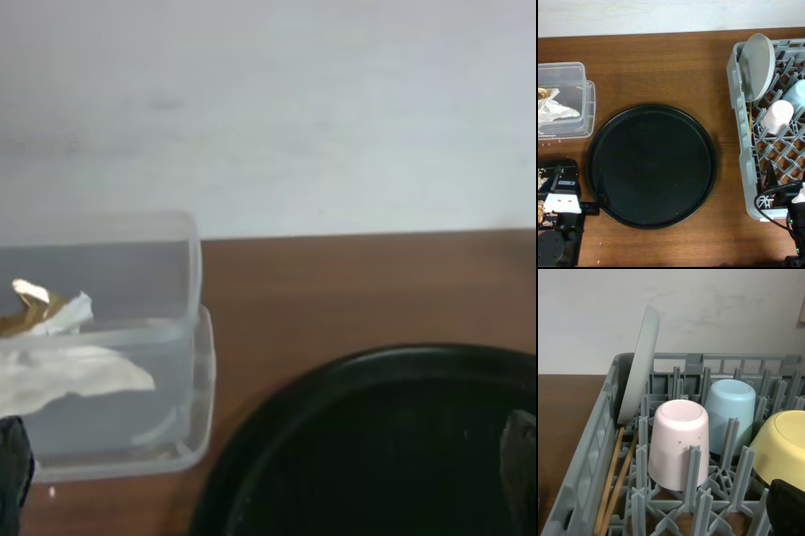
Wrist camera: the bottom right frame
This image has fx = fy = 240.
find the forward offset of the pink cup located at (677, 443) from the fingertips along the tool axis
5.3 in.

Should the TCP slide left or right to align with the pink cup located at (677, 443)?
Right.

